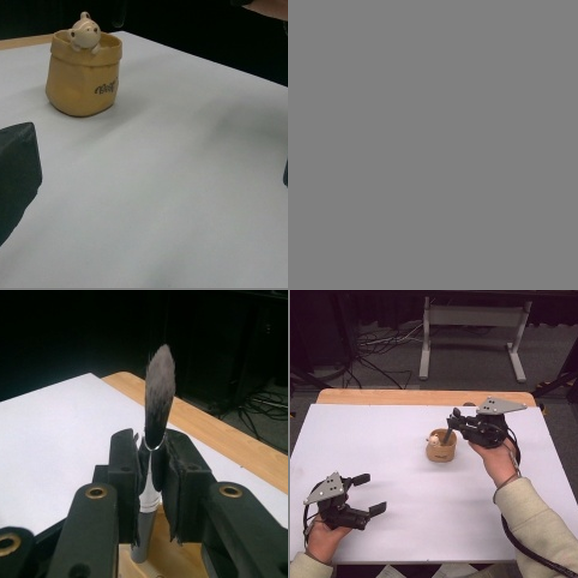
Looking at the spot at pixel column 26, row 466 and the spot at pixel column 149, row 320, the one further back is the spot at pixel column 149, row 320.
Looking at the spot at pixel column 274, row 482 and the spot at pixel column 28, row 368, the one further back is the spot at pixel column 28, row 368.
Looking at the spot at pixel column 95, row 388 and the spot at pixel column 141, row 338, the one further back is the spot at pixel column 141, row 338.
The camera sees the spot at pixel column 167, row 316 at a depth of 139.5 centimeters.
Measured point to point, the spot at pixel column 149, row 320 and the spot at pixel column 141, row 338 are 10.3 centimeters apart.
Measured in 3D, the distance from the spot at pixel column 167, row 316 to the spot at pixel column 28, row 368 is 86.1 centimeters.
